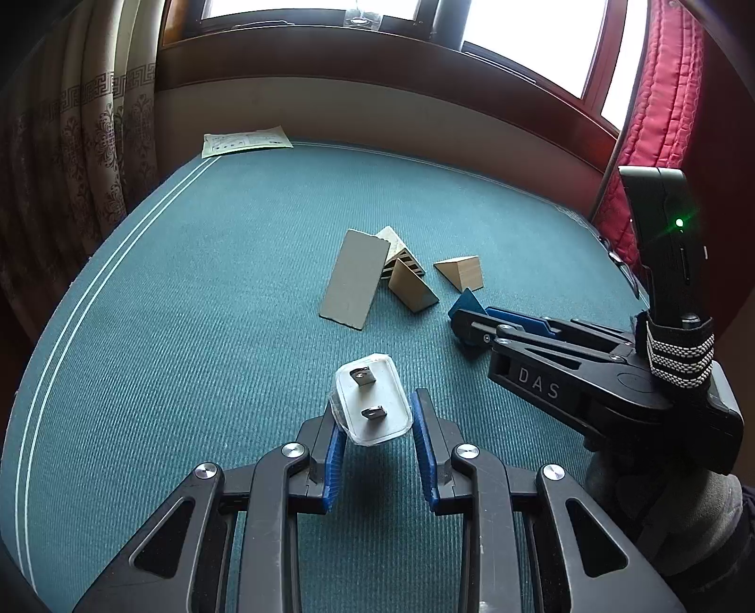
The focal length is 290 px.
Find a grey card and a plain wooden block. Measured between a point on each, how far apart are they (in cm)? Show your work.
Grey card: at (355, 277), depth ≈ 18.0 cm
Plain wooden block: at (405, 284), depth ≈ 19.7 cm
Offset across the image ≈ 3.3 cm
Depth offset = 19.7 − 18.0 = 1.7 cm
Distance = √(offset across the image² + depth offset²) = √(3.3² + 1.7²) = 3.7 cm
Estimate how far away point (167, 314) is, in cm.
15.5
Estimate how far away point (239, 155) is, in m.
0.34
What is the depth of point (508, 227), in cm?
34.6
